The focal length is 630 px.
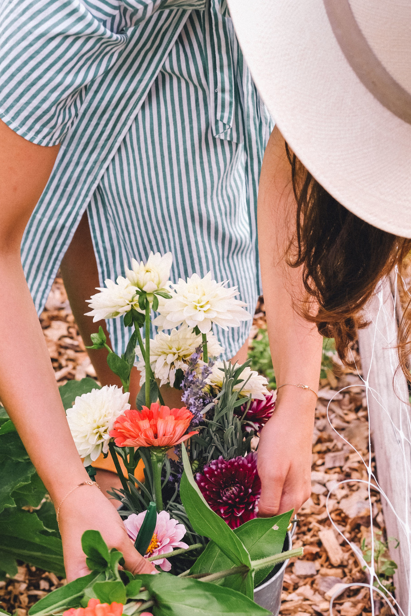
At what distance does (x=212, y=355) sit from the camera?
844 millimetres

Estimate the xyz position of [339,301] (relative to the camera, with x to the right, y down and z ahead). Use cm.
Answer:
(19, -1, 89)

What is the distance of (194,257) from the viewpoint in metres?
1.28

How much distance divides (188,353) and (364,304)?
0.92ft

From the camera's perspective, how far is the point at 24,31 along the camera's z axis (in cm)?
71

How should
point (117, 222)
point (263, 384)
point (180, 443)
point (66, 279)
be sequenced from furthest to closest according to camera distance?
point (66, 279)
point (117, 222)
point (263, 384)
point (180, 443)

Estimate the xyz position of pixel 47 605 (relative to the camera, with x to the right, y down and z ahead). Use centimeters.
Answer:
(-14, 27, 58)

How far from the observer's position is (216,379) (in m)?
0.81

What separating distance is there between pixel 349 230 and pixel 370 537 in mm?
1143

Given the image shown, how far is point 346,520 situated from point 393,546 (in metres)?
0.25

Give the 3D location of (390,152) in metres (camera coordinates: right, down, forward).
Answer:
(0.20, -0.16, 0.66)

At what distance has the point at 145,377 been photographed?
0.79 meters

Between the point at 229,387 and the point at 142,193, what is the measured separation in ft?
1.66

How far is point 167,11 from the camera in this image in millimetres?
889

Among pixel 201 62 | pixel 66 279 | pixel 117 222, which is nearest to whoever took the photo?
pixel 201 62

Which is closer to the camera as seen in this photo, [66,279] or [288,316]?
[288,316]

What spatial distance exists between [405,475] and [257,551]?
33.8 inches

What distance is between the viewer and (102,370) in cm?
153

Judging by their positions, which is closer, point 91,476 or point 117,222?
point 91,476

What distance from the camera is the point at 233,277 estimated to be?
1358 mm

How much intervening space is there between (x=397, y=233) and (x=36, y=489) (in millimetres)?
996

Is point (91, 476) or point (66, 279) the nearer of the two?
point (91, 476)

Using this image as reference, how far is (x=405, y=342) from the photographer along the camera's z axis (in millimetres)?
1032
